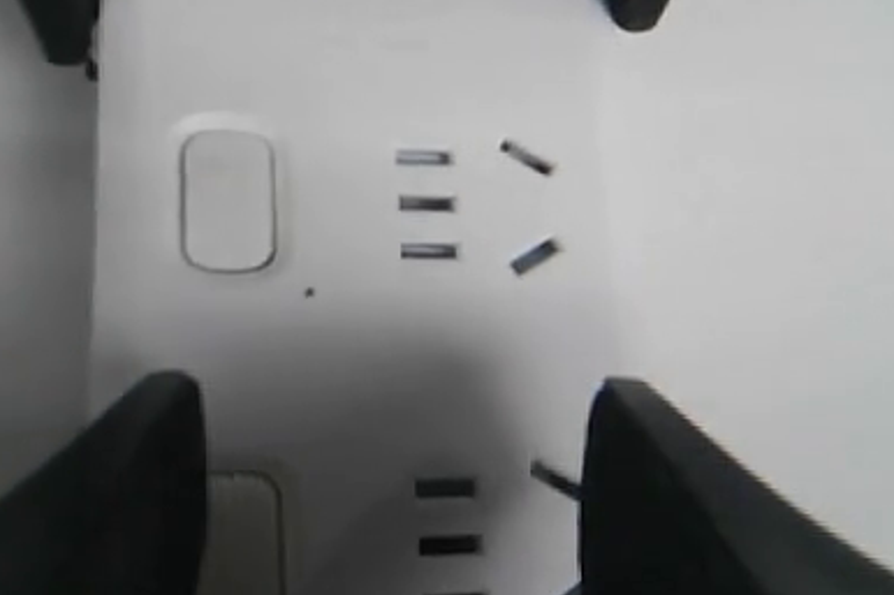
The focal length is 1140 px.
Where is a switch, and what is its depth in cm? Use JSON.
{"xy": [230, 237], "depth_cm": 14.1}
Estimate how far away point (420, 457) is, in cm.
14.0
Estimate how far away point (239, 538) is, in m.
0.131
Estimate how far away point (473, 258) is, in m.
0.148
